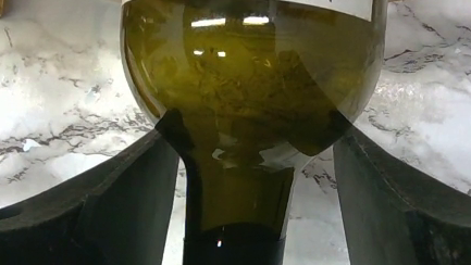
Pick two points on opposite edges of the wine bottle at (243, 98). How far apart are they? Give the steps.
Real span: about 5.9 cm
Edge pixels: (132, 88), (360, 110)
Span in the image = sqrt((360 - 132)^2 + (110 - 88)^2) = 229 px
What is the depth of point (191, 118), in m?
0.099
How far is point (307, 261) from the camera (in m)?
0.195
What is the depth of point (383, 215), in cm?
8.2
